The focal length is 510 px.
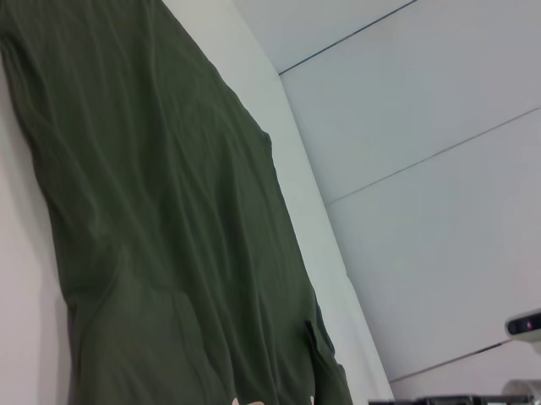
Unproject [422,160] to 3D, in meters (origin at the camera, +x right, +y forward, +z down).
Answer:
(0.321, 1.056, -0.093)

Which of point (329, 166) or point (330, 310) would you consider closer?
point (330, 310)

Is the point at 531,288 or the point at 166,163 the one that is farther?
the point at 531,288

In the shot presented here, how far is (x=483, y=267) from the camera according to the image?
0.931 metres

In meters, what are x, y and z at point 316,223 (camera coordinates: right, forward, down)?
(0.093, 0.922, 0.031)

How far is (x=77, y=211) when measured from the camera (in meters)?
0.253

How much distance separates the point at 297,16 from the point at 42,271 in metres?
1.052

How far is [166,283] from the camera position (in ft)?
1.060

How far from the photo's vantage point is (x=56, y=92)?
0.294 metres

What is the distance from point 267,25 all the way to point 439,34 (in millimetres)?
379

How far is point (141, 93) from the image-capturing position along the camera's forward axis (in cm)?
41.9

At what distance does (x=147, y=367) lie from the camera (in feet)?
0.864

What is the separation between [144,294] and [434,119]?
0.919 metres

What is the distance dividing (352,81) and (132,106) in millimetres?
883

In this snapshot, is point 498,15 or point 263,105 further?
point 498,15

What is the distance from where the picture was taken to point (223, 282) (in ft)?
1.346

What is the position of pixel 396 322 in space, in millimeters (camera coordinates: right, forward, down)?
(243, 961, 217)

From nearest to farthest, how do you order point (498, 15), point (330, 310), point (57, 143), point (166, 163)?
point (57, 143)
point (166, 163)
point (330, 310)
point (498, 15)

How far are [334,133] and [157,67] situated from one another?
735 mm

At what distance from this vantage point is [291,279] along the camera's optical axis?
598 mm

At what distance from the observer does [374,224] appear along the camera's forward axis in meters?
1.052

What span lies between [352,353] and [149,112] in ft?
1.589

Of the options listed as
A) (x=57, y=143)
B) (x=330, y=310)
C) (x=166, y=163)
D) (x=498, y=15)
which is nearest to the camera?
(x=57, y=143)
